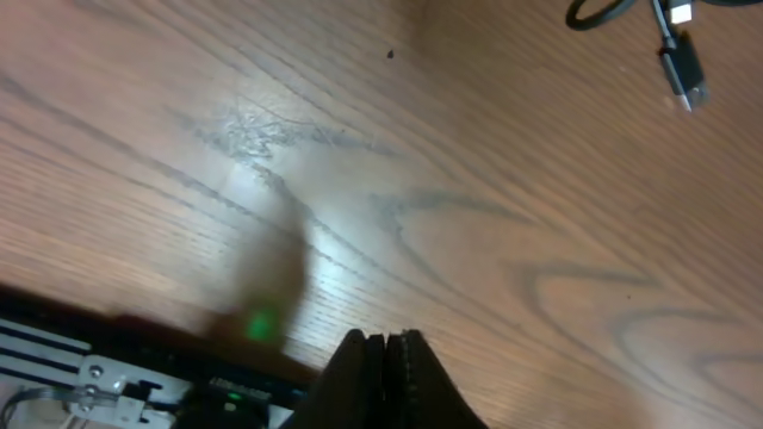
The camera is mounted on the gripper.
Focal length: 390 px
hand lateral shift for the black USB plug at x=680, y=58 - Right by 15.6 cm.
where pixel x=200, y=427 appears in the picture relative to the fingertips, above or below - Below.
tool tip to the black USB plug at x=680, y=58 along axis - 14.7 cm.
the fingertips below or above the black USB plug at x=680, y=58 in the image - Below.
